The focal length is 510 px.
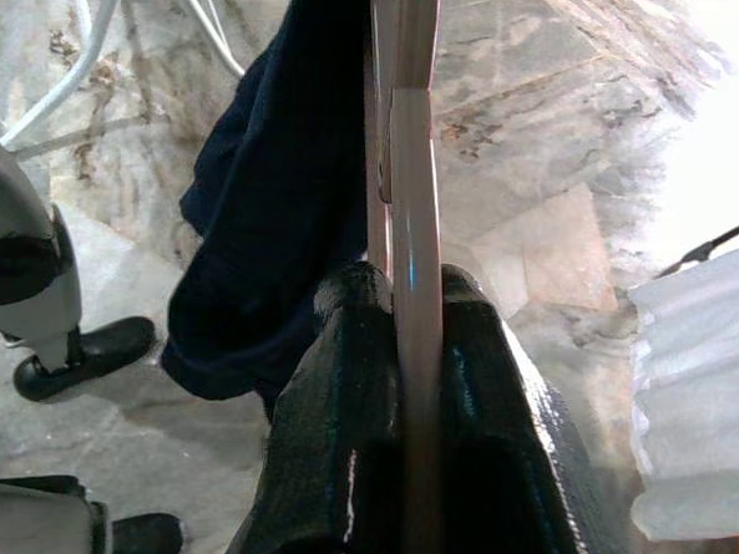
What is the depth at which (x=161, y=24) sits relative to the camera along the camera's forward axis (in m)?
1.073

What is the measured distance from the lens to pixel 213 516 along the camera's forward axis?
68.1 centimetres

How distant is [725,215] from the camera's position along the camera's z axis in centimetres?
124.2

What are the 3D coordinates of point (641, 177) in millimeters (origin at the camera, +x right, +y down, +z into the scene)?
(663, -243, 1231)

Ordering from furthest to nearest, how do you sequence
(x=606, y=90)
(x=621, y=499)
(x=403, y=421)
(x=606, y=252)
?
(x=606, y=90) → (x=606, y=252) → (x=621, y=499) → (x=403, y=421)

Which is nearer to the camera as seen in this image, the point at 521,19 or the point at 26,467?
the point at 26,467

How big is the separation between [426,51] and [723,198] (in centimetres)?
149.5

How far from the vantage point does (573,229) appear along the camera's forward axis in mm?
1094

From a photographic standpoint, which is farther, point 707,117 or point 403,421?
point 707,117

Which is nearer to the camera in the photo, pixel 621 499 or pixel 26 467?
pixel 26 467

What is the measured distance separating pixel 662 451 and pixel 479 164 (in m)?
0.649

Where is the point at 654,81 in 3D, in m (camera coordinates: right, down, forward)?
(0.818, -0.561, 1.444)

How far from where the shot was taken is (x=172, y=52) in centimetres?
104.3

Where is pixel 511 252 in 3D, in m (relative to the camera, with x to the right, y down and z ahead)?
(0.287, -0.050, 1.023)

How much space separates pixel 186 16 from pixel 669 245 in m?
1.201

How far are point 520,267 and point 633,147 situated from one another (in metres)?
0.549

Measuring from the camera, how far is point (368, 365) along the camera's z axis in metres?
0.061

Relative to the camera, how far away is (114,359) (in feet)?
2.327

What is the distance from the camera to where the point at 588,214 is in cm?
112.8

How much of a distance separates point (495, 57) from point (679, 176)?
55.5 cm

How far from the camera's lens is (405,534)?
2.40 inches

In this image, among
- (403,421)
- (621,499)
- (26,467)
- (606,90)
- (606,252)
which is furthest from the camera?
(606,90)

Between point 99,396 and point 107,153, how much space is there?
0.441m
